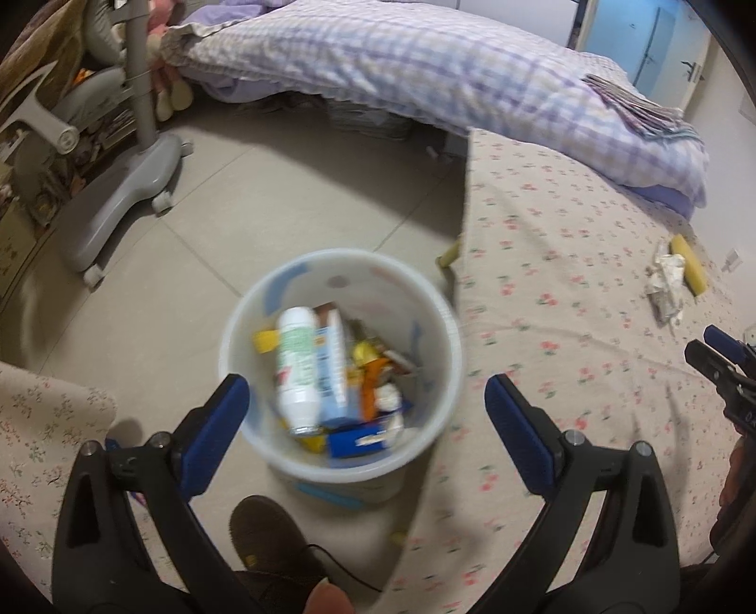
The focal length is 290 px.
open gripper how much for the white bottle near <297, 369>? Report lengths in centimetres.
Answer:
3.5
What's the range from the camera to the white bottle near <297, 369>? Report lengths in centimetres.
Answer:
22.6
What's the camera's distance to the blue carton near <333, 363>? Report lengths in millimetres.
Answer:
258
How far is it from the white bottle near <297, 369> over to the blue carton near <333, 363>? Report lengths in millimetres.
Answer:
42
